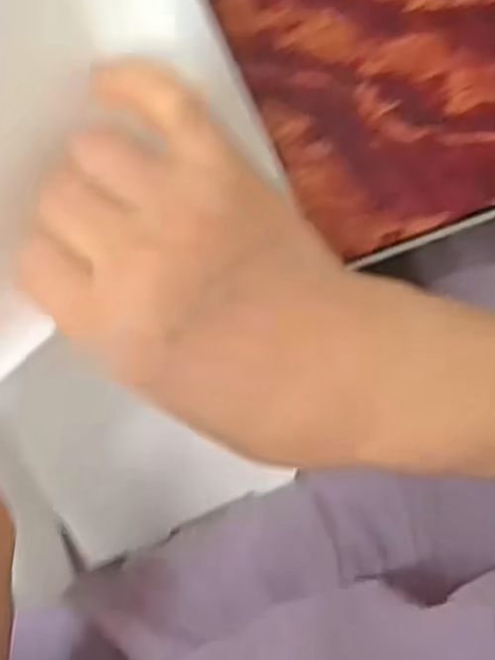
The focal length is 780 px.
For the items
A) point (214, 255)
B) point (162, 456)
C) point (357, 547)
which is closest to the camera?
point (214, 255)

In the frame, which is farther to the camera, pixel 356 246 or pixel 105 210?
pixel 356 246

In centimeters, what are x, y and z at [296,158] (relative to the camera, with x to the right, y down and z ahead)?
(2.2, -7.9, 35.0)

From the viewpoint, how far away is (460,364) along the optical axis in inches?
9.81

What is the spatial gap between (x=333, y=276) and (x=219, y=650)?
0.12 metres

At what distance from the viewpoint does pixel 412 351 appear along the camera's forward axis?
0.802 feet

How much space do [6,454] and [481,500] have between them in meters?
0.20

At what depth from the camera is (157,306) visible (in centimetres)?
22.3

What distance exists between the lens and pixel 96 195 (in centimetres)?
23.4

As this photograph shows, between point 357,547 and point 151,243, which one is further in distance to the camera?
point 357,547

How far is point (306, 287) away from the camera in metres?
0.23

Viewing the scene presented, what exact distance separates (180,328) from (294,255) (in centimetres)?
4.0

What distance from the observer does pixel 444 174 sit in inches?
13.97

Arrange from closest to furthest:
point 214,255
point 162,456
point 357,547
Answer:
point 214,255 < point 357,547 < point 162,456

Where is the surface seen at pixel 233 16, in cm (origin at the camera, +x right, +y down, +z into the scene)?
(-0.6, -14.2, 33.8)

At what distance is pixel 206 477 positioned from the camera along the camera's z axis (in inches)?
14.56

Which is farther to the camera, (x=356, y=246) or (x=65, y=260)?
(x=356, y=246)

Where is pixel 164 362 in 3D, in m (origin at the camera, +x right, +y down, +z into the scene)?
(-0.024, 0.009, 0.226)

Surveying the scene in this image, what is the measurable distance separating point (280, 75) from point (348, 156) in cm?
4.9

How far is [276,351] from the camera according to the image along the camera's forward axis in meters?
0.23

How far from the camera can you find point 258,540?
0.33 m

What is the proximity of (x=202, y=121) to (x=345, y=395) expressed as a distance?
9.1 centimetres

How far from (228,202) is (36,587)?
0.23 metres
